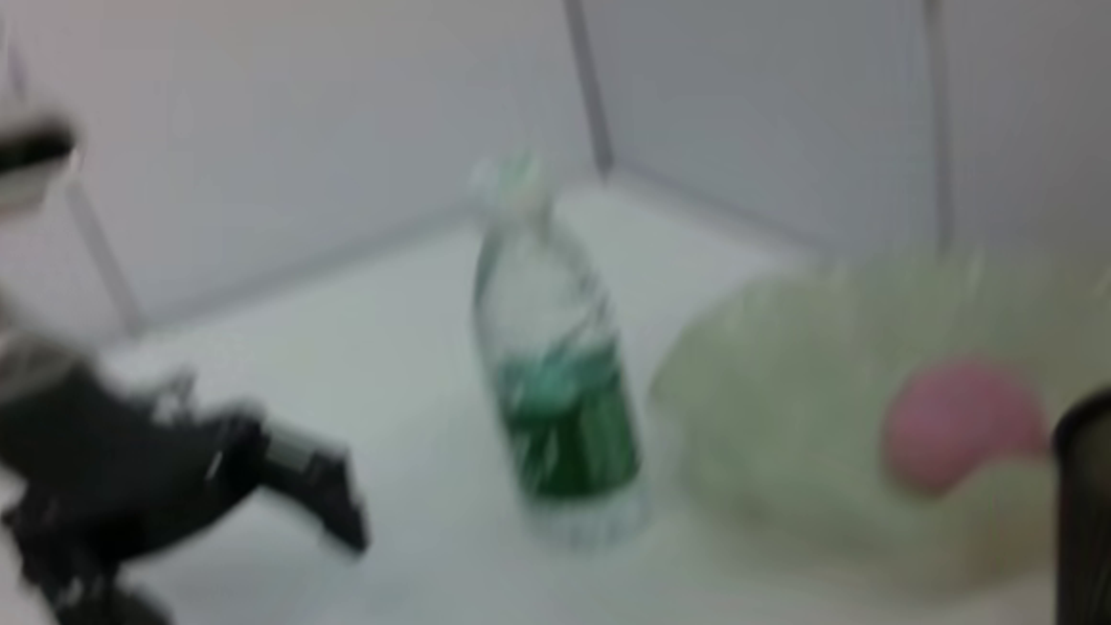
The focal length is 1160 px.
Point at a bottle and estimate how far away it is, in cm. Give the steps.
Location: (546, 332)
Endpoints: (484, 369), (618, 336)
Size in pixels = sqrt((618 - 484)^2 + (369 - 336)^2) = 138 px
Real size ≈ 5.8 cm
Distance from the camera = focal length * real size / size in pixels = 1160 * 5.8 / 138 = 48.8 cm
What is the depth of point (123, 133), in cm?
82.1
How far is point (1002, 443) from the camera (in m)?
0.470
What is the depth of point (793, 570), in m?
0.481
